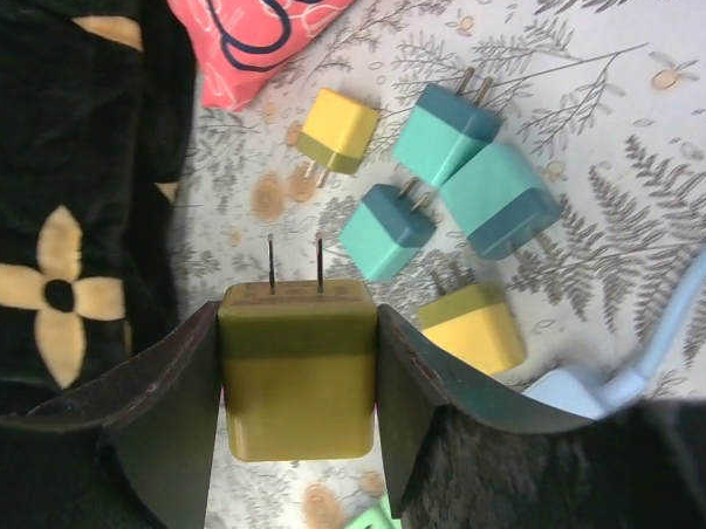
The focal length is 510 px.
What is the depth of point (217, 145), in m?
0.46
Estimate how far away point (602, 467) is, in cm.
4.1
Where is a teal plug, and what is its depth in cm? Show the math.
Pixel: (502, 206)
Edges: (469, 161), (527, 241)
Span in pixels = √((527 - 469)² + (241 - 161)²) = 99 px
True span ≈ 4.8 cm
Distance = focal length × true span / span in pixels = 510 × 4.8 / 99 = 24.7 cm
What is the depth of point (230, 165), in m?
0.44
